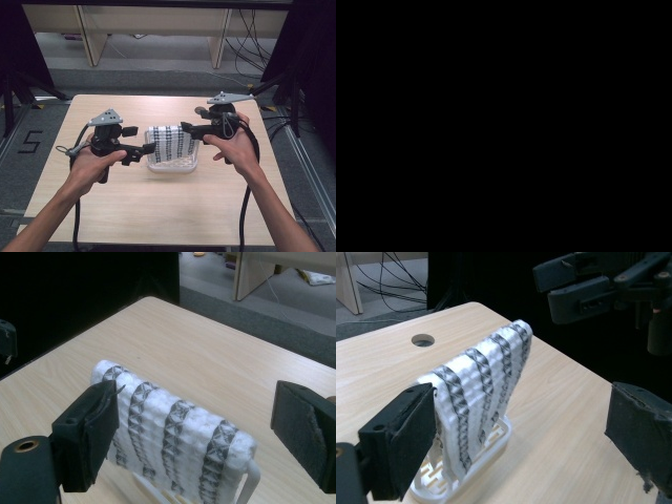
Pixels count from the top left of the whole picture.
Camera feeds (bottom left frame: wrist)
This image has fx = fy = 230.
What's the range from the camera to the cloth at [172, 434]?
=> 155 millimeters
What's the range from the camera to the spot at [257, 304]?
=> 1687 millimeters
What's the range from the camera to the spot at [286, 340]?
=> 1429 millimeters
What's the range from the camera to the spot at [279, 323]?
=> 1529 millimeters
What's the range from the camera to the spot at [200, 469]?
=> 153 millimeters
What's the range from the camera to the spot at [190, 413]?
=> 153 millimeters
